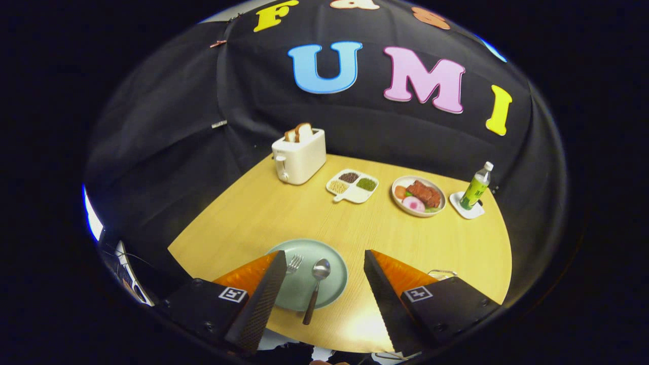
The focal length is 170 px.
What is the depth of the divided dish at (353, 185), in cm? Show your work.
Physical span ≈ 17.8 cm
Edge pixels: (326, 184), (376, 187)
Span in the image = √((376 − 326)² + (187 − 184)²) = 50 px
Distance from the camera = focal length × physical span / span in the image = 170 × 17.8 / 50 = 60.5 cm
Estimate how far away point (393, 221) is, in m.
0.451
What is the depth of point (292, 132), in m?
0.566
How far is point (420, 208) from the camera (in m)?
0.472
